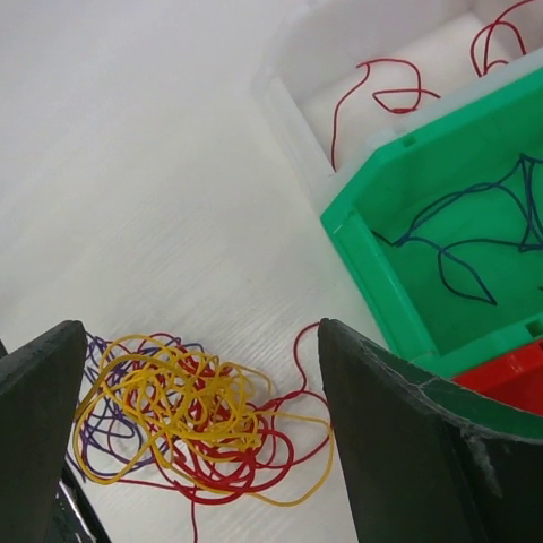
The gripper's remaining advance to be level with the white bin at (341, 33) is 0.257 metres.
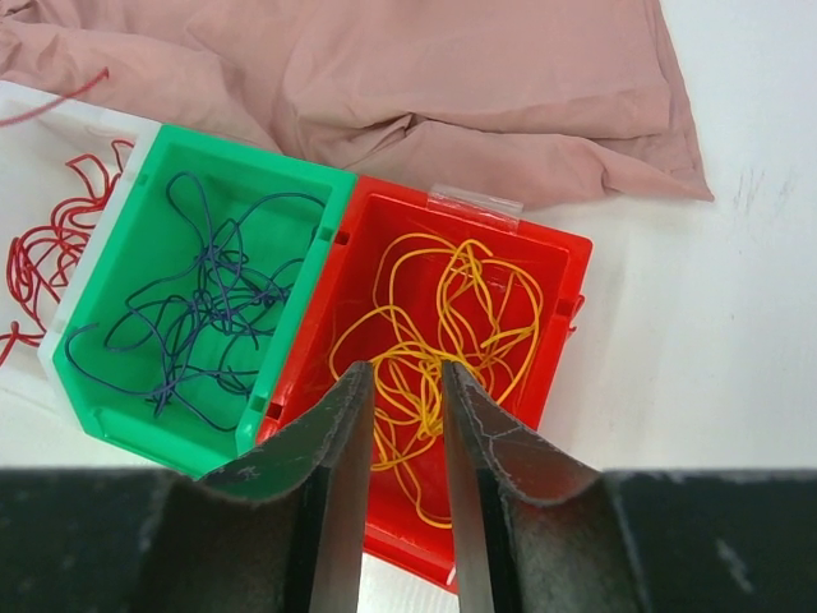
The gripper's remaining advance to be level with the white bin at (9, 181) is 0.201 metres.
